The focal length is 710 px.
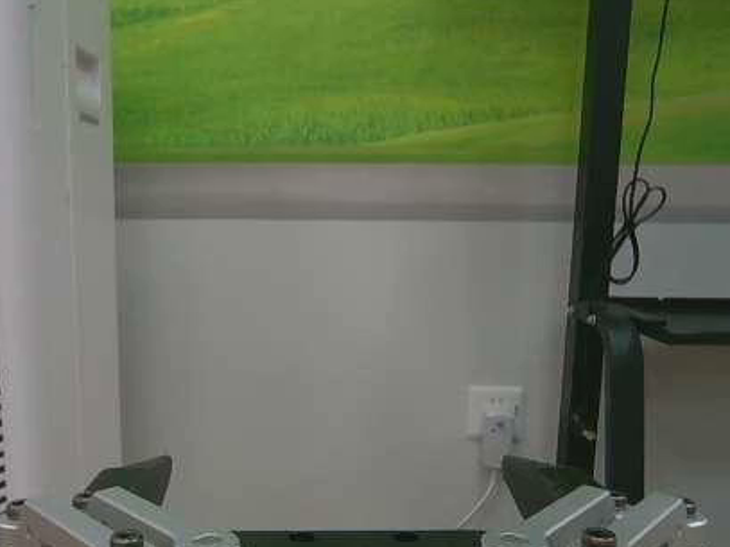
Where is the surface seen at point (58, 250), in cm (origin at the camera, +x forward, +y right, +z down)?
(64.1, -28.7, -2.2)

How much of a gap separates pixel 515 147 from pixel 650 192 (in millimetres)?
208

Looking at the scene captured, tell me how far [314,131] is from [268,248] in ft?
0.61

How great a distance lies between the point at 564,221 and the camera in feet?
3.57

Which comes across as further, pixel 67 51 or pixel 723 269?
pixel 723 269

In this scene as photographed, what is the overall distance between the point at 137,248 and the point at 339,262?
31.2cm

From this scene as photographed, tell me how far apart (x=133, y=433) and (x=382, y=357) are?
41.7 cm

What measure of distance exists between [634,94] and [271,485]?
31.69 inches

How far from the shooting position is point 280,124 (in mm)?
1054

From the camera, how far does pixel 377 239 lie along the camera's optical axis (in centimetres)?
107.9

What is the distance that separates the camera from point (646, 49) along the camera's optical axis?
3.485 feet

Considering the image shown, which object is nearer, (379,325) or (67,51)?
(67,51)

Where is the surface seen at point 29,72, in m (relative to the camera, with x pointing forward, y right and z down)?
(0.573, -0.279, -0.167)

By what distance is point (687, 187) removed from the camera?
3.568 ft

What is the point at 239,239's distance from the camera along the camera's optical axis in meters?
1.07

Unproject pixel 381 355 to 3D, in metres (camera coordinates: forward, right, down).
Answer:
(1.100, 0.023, 0.129)

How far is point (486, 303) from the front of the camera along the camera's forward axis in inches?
43.17

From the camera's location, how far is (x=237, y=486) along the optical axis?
3.656 feet

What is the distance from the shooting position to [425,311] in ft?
3.59

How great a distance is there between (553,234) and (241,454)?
0.59m

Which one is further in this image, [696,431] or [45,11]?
[696,431]
